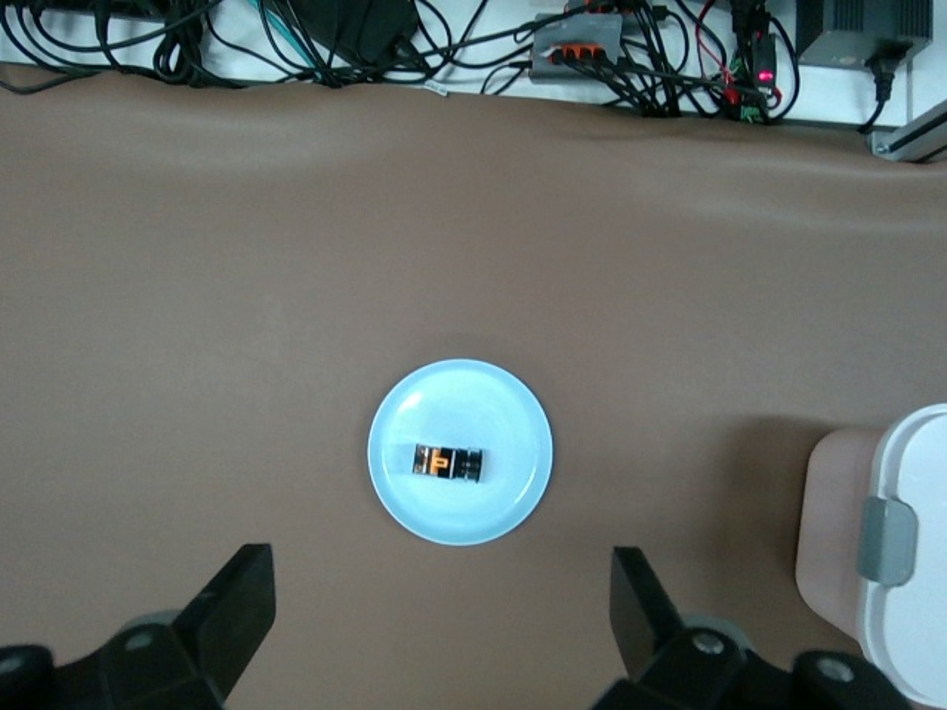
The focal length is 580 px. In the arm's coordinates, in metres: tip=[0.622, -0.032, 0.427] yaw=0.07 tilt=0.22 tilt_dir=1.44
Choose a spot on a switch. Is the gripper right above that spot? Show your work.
Switch: pixel (449, 465)
Spot straight below the gripper: (451, 477)
Offset right in the picture ≈ -0.002 m
Offset up in the picture ≈ 0.011 m
Picture right, in the arm's axes = (cos(yaw), sin(yaw)) = (cos(0.07), sin(0.07)) = (0.998, 0.070)
Picture up, in the arm's axes = (-sin(yaw), cos(yaw)) = (-0.070, 0.998)
Move = offset right × picture right + offset up × picture up = -0.002 × (0.998, 0.070) + 0.011 × (-0.070, 0.998) = (-0.003, 0.011) m
Goal = tip + move = (0.622, -0.032) + (-0.003, 0.011) = (0.619, -0.021) m
Length of the move = √((-0.003)² + 0.011²) = 0.011 m
Lined up (within 0.02 m)? 0.011 < 0.02, so yes
